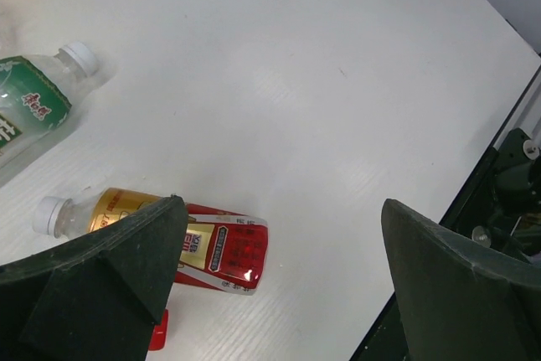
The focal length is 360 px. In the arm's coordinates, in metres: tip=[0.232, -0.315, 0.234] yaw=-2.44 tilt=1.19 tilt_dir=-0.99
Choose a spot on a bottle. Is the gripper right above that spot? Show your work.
Bottle: at (11, 105)
Where the gripper would land: (229, 236)
Gap right in the image ~ -0.172 m
Gap up in the image ~ 0.091 m
Image right, in the arm's axes = (cos(yaw), sin(yaw)) = (cos(-2.44), sin(-2.44)) = (-0.764, -0.645)
Image up, in the arm's axes = (-sin(yaw), cos(yaw)) = (0.645, -0.764)
Move = gap right * image right + gap up * image up = -0.172 * (-0.764, -0.645) + 0.091 * (0.645, -0.764) = (0.190, 0.041) m
Target = tip + move = (0.232, -0.315) + (0.190, 0.041) = (0.422, -0.274) m
Length of the move = sqrt(0.190**2 + 0.041**2) = 0.194 m
Lined up (within 0.02 m)? 0.194 >= 0.02, so no
